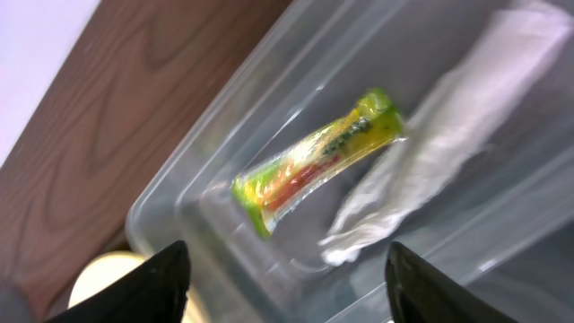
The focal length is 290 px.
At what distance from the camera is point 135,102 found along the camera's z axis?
28.7 centimetres

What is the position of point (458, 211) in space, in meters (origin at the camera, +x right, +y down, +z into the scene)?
(0.122, 0.036, 0.202)

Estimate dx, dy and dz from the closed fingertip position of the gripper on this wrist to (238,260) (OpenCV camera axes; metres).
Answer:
(-0.041, 0.056, 0.167)

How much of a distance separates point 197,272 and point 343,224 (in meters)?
0.16

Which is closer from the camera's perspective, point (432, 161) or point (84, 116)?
point (432, 161)

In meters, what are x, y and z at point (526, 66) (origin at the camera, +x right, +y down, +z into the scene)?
(0.130, -0.050, 0.155)

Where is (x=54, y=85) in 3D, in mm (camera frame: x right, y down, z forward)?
(-257, -83, 323)

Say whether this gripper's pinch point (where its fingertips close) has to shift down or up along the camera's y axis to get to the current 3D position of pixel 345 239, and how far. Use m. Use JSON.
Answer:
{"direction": "down", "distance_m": 0.022}

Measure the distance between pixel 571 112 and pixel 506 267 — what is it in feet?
0.35

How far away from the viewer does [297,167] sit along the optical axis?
206 millimetres

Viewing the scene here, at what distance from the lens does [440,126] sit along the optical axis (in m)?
0.18

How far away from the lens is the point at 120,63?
28.9cm

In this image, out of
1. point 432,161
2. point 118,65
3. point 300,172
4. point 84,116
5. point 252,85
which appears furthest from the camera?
point 84,116

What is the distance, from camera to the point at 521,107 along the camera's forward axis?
18.3 cm

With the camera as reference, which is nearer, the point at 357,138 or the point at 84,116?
the point at 357,138

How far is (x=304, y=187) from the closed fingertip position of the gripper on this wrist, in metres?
0.11

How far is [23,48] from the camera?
10.91 inches

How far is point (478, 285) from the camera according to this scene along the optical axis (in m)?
0.20

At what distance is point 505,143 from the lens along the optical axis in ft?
0.62

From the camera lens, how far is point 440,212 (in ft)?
0.67

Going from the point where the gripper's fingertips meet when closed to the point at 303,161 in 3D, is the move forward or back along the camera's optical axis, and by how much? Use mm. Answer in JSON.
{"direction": "forward", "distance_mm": 110}

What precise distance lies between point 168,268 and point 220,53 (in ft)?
0.70

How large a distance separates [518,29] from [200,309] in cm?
31.7

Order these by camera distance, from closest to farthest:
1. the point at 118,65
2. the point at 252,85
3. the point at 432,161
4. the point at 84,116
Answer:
the point at 432,161 → the point at 252,85 → the point at 118,65 → the point at 84,116

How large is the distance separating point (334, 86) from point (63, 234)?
35.4 cm

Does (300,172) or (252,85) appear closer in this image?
(300,172)

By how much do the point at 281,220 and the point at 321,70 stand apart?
0.412 ft
